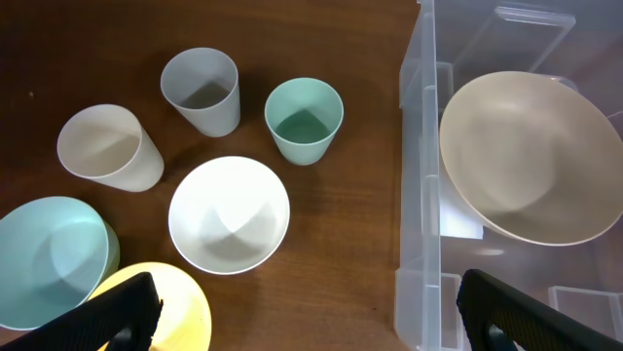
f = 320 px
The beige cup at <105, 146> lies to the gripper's left.
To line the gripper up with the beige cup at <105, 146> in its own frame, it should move 22 cm left and 5 cm down.
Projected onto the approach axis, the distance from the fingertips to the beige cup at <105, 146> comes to 25 cm.
